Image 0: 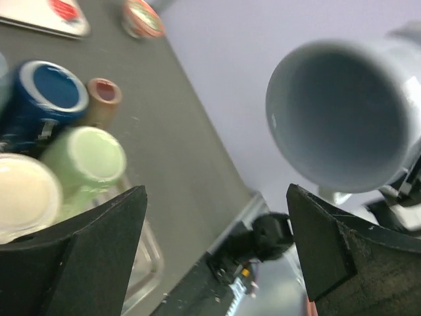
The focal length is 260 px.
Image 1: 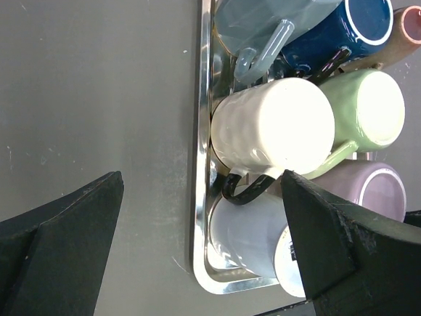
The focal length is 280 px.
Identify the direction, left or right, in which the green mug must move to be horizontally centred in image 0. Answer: right
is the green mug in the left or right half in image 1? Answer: right
